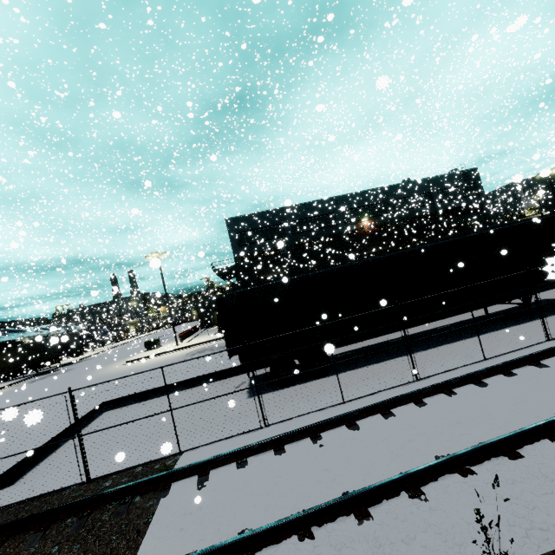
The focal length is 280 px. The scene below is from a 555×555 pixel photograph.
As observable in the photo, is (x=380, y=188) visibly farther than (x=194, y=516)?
Yes

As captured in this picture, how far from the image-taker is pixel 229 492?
15.1 feet

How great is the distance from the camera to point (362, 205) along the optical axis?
4222cm

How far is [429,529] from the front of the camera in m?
3.19

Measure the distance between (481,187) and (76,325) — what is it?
9459 cm

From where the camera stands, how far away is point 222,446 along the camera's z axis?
20.5ft

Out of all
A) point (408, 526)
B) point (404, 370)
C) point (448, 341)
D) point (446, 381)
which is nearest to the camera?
point (408, 526)

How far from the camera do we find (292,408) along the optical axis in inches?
300

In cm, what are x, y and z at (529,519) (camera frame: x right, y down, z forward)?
(279, 267, 307)

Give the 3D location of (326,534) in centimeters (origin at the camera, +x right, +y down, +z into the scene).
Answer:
(60, 314, 339)

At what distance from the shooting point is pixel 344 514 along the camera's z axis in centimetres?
359

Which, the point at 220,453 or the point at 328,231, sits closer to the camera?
the point at 220,453

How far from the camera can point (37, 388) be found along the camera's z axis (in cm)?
2475

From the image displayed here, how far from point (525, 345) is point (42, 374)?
4848 centimetres

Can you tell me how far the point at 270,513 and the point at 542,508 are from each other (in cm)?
329

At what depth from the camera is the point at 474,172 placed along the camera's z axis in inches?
1750

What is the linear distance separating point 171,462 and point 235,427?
1.73 metres

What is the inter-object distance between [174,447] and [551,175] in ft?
304

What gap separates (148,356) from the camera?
87.2 feet

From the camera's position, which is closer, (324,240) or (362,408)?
(362,408)

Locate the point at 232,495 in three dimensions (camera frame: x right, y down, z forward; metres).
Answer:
(-0.73, 3.55, 4.52)

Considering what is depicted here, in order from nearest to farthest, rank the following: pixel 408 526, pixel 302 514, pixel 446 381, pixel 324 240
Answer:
pixel 408 526 → pixel 302 514 → pixel 446 381 → pixel 324 240

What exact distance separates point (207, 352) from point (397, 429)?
18.4 m
